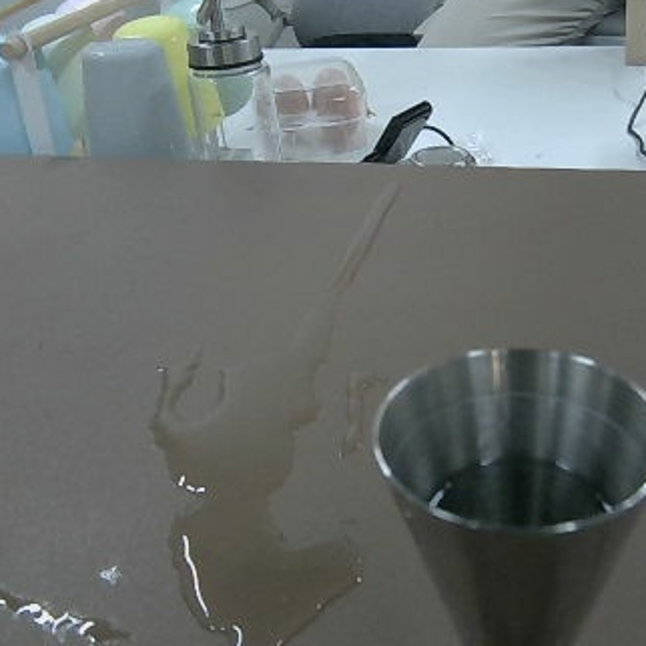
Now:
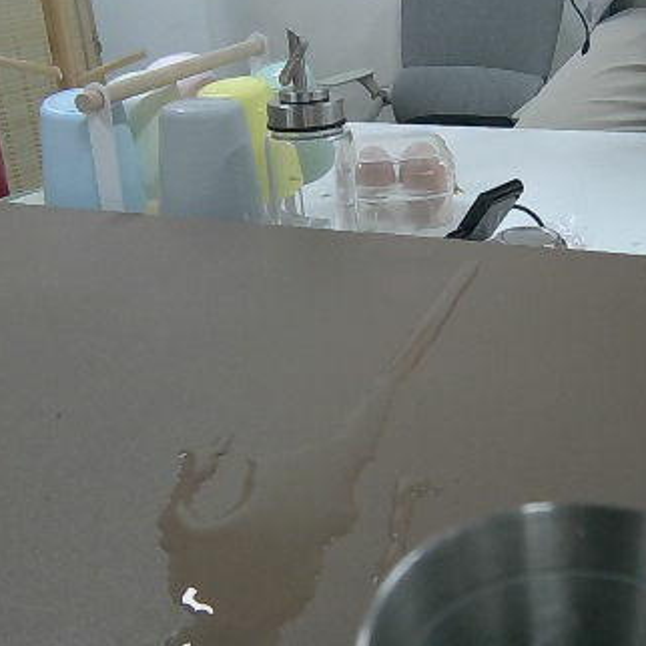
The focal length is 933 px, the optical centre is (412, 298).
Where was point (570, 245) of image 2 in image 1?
[479, 162]
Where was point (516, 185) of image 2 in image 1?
[425, 107]
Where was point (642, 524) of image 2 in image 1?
[538, 357]
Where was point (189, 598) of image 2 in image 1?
[188, 482]
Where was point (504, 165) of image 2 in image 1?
[411, 85]
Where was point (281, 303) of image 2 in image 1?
[225, 233]
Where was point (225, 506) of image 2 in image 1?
[205, 408]
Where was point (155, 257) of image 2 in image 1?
[97, 198]
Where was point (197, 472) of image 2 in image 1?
[175, 383]
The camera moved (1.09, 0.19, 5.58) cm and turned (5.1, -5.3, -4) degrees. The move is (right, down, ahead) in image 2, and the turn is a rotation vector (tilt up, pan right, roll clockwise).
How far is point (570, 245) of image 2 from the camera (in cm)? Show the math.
Same point in image 1: (479, 162)
Lens distortion: small
Corrected for the turn = (479, 162) rotated by (-5.1, 5.3, 4) degrees = (572, 253)
Shift in y = 253 - 245 = 8 px, too small to triangulate
Depth by eye ~ 79.7 cm
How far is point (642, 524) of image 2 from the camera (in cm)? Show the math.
Same point in image 1: (538, 357)
Lens distortion: small
Corrected for the turn = (538, 357) rotated by (-5.1, 5.3, 4) degrees = (621, 455)
Shift in y = 455 - 524 = -69 px
Pixels from centre = 455 - 298 = 157 px
Depth = (focal length * move down - pixels from centre * move ahead) / shift = (933 * 0.19 - 157 * 5.58) / (-69) = (177.27 - 876.06) / (-69) = -698.79 / (-69) = 10.1 cm
